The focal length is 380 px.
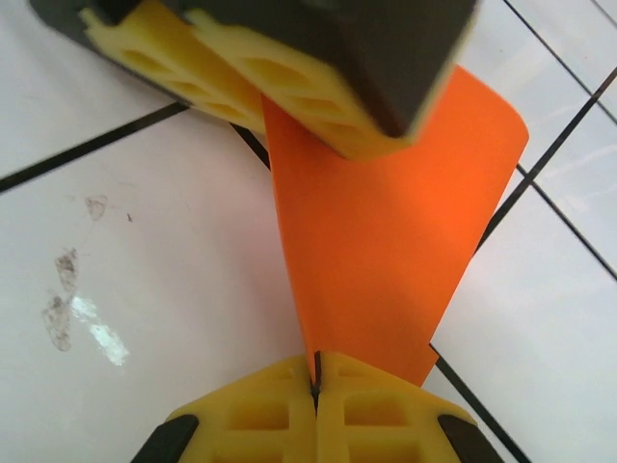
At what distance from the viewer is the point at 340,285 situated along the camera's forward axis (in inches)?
4.46

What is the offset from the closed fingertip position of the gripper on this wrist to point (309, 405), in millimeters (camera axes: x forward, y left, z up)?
(-27, 2, 5)

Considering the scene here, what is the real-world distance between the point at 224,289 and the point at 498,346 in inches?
3.79

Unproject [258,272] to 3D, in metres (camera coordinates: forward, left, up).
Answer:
(0.110, 0.014, -0.011)

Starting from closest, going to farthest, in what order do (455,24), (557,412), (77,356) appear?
(455,24) → (77,356) → (557,412)

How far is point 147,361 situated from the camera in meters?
0.091

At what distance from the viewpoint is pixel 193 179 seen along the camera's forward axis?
11.3 cm

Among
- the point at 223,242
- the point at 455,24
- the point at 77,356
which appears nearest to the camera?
the point at 455,24

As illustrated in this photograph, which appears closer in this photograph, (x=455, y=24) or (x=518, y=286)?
(x=455, y=24)

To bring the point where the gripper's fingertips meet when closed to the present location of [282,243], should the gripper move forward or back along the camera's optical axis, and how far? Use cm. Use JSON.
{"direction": "forward", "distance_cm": 1.8}

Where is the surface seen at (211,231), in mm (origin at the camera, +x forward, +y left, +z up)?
(109, 28, 1)

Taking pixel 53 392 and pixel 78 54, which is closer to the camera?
pixel 53 392

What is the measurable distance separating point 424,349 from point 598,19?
0.285 m

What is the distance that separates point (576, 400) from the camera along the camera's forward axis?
13.5 cm

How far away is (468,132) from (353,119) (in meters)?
0.115

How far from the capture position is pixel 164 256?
10.2cm

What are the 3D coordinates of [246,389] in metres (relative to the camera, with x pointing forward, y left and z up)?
(0.072, 0.012, -0.029)

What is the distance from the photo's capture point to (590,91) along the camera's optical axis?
0.222m

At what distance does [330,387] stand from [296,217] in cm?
5.4

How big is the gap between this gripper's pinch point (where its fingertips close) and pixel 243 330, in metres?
0.023

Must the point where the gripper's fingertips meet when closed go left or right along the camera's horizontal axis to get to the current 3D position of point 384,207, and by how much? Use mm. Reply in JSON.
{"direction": "right", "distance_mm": 23}

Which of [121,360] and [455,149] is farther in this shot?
[455,149]

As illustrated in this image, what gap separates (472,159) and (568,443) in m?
0.106

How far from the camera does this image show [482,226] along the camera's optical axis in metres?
0.146

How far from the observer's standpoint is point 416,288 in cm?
12.5

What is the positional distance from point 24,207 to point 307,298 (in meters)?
0.076

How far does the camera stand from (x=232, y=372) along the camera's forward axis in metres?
0.098
